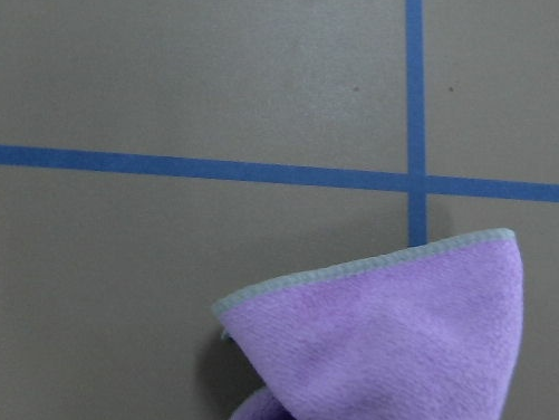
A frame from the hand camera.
Operator: Depth to point x=177, y=260, please. In centimeters, please.
Robot: 25.2 centimetres
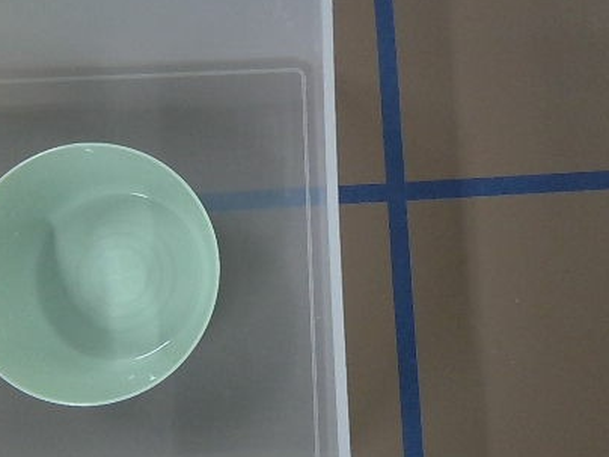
Operator: Depth to point x=246, y=94, please. In centimeters, please.
Robot: 37.9 centimetres
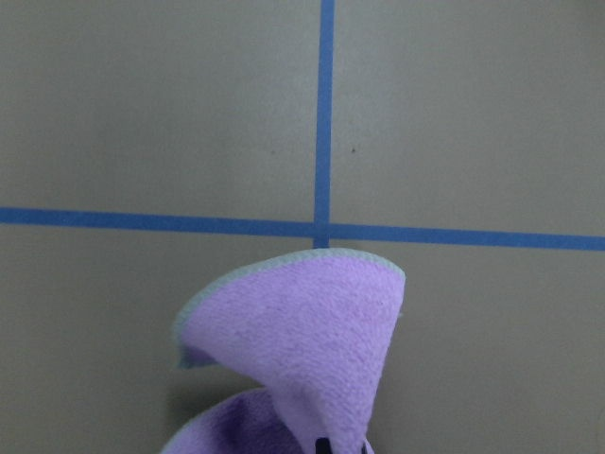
Operator: Depth to point x=333, y=182, please. In centimeters, please.
Robot: 28.9 centimetres
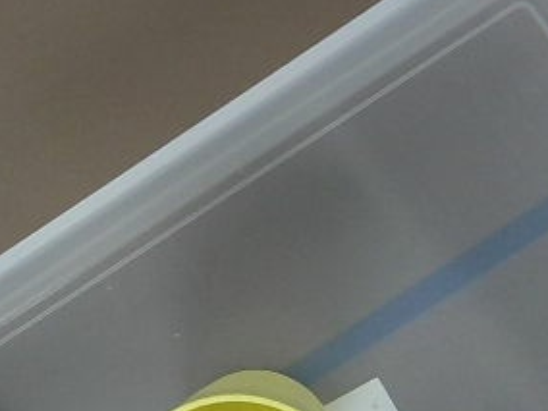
Operator: Depth to point x=508, y=307, please. In centimeters, please.
Robot: 34.4 centimetres
